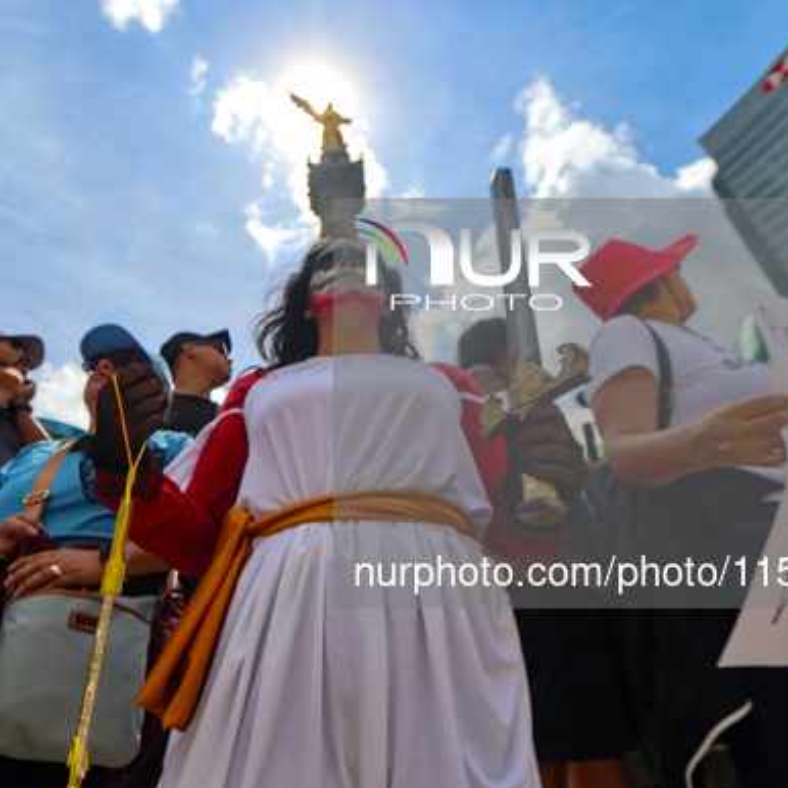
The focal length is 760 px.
So how far away from us is the shoulder bag in this picture? (in m) Answer in JSON.

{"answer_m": 1.41}

Please tell me the depth of the orange sash as seen from the camera. (in m) Answer in JSON.

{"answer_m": 1.21}

